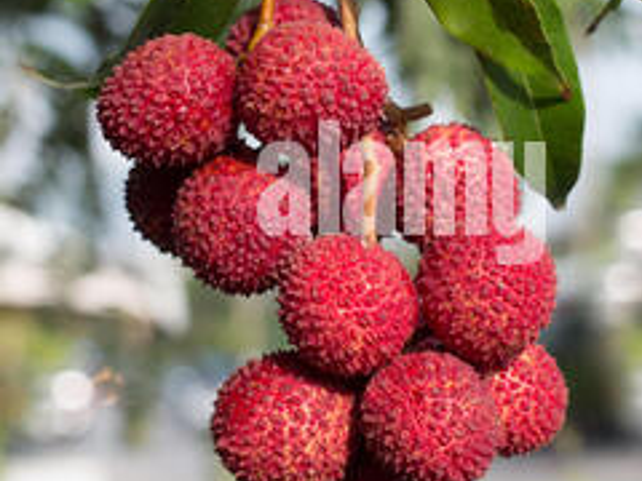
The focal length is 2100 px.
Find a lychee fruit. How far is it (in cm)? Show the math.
Location: (308, 86)
Edges: (239, 84), (386, 86)
Size in pixels = sqrt((386 - 239)^2 + (86 - 84)^2) = 147 px
Physical size ≈ 2.9 cm
Depth = focal length * physical size / size in pixels = 2100 * 2.9 / 147 = 41.4 cm
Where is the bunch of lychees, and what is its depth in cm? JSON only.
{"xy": [341, 289], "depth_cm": 41.9}
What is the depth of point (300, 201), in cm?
43.7
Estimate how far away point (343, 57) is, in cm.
41.6
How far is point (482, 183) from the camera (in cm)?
43.0
